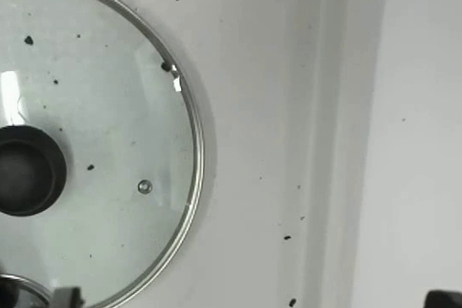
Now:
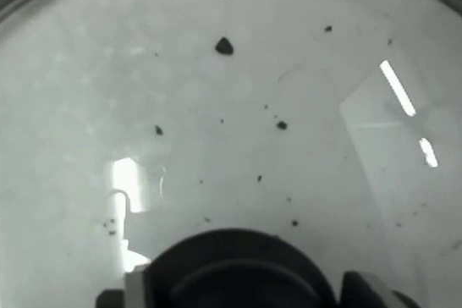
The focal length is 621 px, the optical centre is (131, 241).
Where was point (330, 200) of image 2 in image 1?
[78, 119]
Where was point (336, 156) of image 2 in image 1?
[81, 98]
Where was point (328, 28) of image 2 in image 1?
[78, 35]
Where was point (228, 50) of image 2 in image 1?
[31, 42]
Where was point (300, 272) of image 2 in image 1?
[49, 155]
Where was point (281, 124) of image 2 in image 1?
[55, 81]
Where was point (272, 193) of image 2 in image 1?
[51, 114]
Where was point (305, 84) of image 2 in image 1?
[67, 62]
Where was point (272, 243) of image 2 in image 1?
[40, 142]
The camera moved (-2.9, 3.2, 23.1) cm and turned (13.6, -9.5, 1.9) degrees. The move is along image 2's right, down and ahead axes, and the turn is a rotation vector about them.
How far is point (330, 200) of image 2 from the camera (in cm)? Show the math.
Match in image 1: (78, 119)
Lens distortion: small
Without the rotation = (78, 119) rotated by (-13.6, 9.5, -1.9) degrees = (180, 268)
Shift in x = 180 - 330 = -150 px
Pixels from centre = 180 - 131 = 49 px
Depth = (focal length * move right - pixels from centre * move ahead) / shift = (621 * (-2.9) - 49 * 23.1) / (-150) = (-1800.9 - 1131.9) / (-150) = -2932.8 / (-150) = 19.6 cm
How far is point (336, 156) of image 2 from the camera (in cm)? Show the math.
Match in image 1: (81, 98)
Lens distortion: small
Without the rotation = (81, 98) rotated by (-13.6, 9.5, -1.9) degrees = (182, 248)
Shift in x = 182 - 336 = -154 px
Pixels from centre = 182 - 131 = 51 px
Depth = (focal length * move right - pixels from centre * move ahead) / shift = (621 * (-2.9) - 51 * 23.1) / (-154) = (-1800.9 - 1178.1) / (-154) = -2979 / (-154) = 19.3 cm
